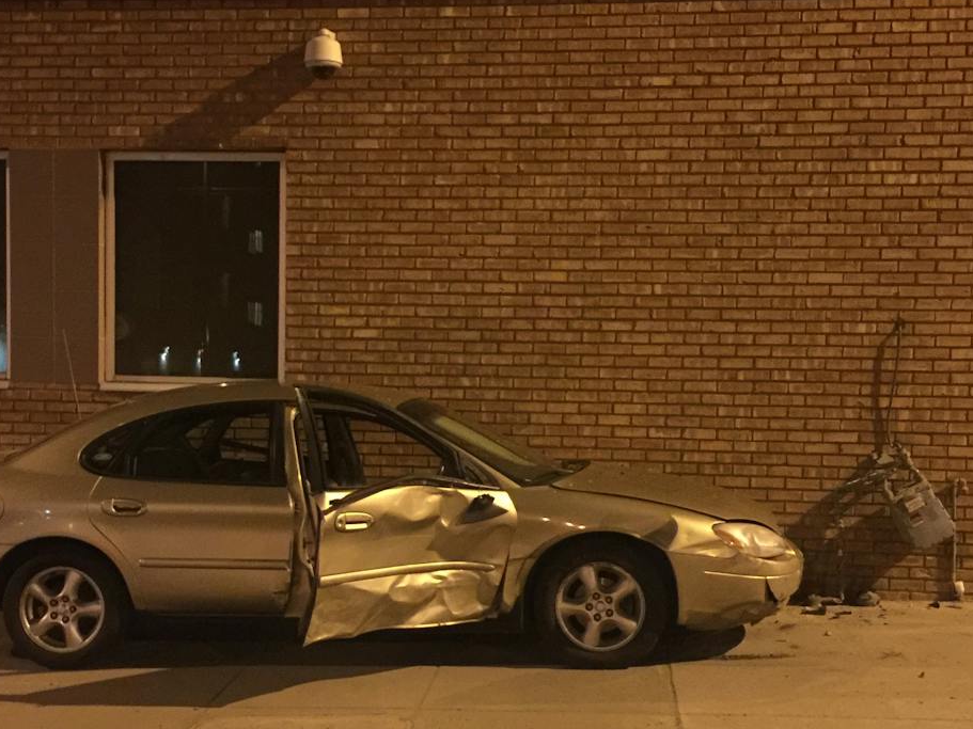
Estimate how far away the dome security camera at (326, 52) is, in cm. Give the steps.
Opposite edges: (323, 27), (323, 78)
Actual size: about 34.4 cm
Size in pixels = 78 - 27 = 51 px
Focal length: about 1300 px
Distance from the camera = focal length * actual size / size in pixels = 1300 * 34.4 / 51 = 876.9 cm
